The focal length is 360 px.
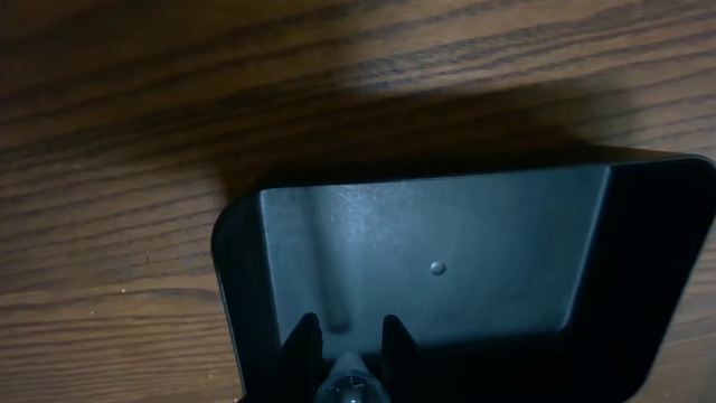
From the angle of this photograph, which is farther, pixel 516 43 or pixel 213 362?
pixel 213 362

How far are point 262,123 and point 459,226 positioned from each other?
0.324 ft

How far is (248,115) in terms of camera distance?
0.14 metres

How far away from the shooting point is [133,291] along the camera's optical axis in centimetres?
16.4

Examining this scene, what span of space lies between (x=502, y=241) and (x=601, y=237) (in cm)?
5.0

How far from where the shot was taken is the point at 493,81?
0.480 ft

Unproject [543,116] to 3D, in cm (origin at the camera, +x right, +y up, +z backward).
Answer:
(8.3, 3.7, -15.6)

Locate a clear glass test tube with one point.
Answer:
[349,387]

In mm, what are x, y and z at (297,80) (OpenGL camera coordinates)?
(-21, 46, -136)

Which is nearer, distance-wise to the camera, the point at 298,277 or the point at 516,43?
the point at 516,43

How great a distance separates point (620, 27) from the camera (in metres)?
0.15

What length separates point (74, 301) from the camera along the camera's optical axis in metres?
0.16

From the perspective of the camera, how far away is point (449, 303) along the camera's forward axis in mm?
186

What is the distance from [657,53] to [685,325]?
177mm

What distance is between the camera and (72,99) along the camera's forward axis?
12.9 centimetres

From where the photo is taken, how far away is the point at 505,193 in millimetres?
166

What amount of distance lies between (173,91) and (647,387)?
33.3 cm

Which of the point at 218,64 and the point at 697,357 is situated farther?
the point at 697,357
